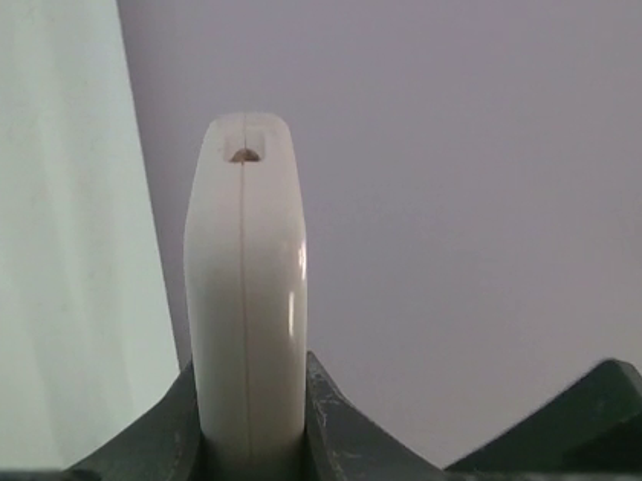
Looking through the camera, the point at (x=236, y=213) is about 8.6 centimeters away.
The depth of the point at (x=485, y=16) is 71.0 centimeters.
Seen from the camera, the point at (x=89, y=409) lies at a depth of 44.2 centimeters.
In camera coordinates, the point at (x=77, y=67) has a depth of 50.6 centimeters.
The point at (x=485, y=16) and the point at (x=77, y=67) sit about 45.8 centimeters from each other.
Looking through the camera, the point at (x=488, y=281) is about 75.2 centimeters away.
